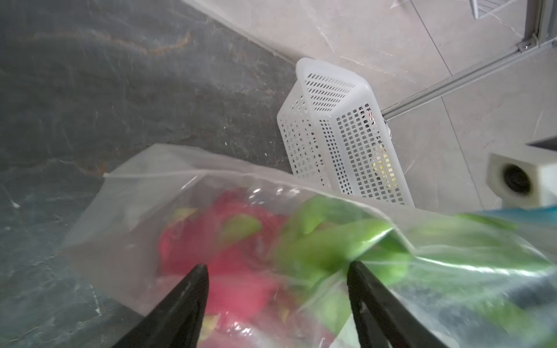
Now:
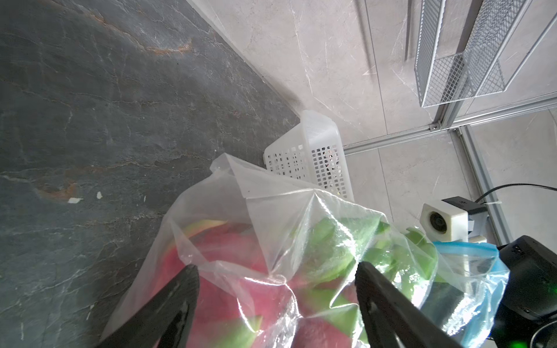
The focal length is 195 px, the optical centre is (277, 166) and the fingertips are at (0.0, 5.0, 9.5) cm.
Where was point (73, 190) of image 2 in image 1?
[105, 167]
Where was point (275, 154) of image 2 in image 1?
[289, 125]
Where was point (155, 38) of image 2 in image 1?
[155, 40]
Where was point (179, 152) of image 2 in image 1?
[188, 133]
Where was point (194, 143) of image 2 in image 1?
[202, 123]
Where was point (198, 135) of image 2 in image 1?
[206, 115]
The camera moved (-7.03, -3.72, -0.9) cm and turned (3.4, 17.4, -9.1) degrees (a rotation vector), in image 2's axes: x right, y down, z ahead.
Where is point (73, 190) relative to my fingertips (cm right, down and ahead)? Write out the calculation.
Match in image 1: (105, 167)
Lens distortion: small
With the camera's turn undone = (105, 167) rotated by (-3.4, -17.4, 9.1) degrees = (-42, 136)
Disparity in x = -42 - 73 = -115 px
Pixels from centre = -42 - 277 = -319 px
Depth = (focal length * move right - pixels from centre * move ahead) / disparity = (195 * (-7.03) - (-319) * (-0.9)) / (-115) = (-1370.85 - 287.1) / (-115) = -1657.95 / (-115) = 14.4 cm
Right of the camera: about -15.2 cm
Down from the camera: about 1.7 cm
From the fingertips = (right, down, depth) - fingertips = (-15.2, 1.7, 14.4) - (0.0, 5.0, 9.5) = (-15.2, -3.3, 4.9) cm
Would the fingertips close on that exact spot? no
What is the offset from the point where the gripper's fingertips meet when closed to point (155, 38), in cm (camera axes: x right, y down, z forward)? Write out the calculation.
Match in image 1: (155, 40)
Lens distortion: small
With the camera's turn undone = (155, 40) rotated by (-3.4, -17.4, 9.1) degrees = (88, -1)
Disparity in x = 88 - 155 = -67 px
Pixels from centre = 88 - 277 = -189 px
Depth = (focal length * move right - pixels from centre * move ahead) / disparity = (195 * (-7.03) - (-189) * (-0.9)) / (-67) = (-1370.85 - 170.1) / (-67) = -1540.95 / (-67) = 23.0 cm
Right of the camera: about -14.5 cm
Down from the camera: about -14.1 cm
From the fingertips = (right, down, depth) - fingertips = (-14.5, -14.1, 23.0) - (0.0, 5.0, 9.5) = (-14.5, -19.1, 13.5) cm
Would the fingertips close on that exact spot? no
